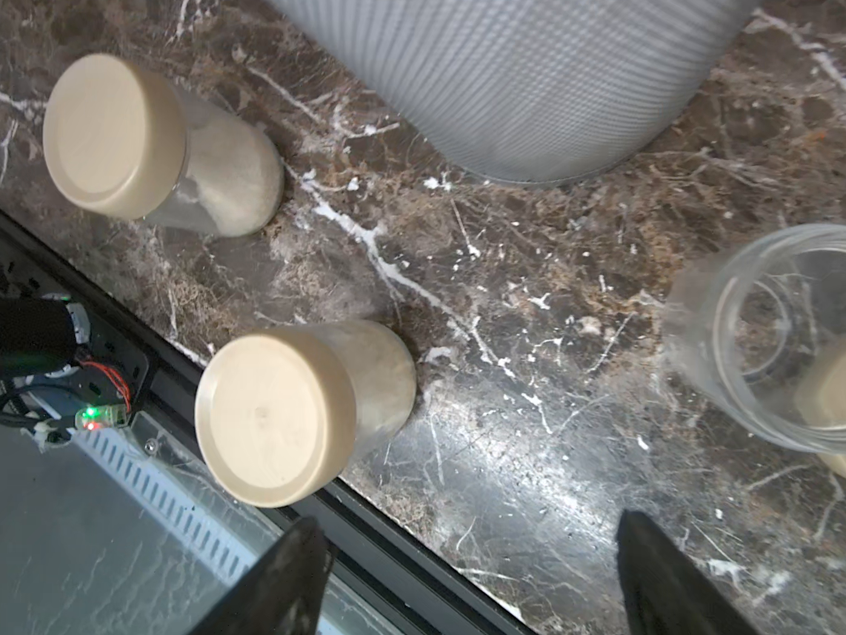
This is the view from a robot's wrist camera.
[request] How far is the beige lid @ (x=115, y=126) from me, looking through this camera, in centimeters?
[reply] 22.1
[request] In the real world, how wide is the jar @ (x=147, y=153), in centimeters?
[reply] 7.5
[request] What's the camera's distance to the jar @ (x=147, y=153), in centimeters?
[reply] 21.9
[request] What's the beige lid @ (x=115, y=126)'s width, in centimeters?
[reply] 8.3
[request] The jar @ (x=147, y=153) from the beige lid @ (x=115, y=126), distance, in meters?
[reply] 0.024
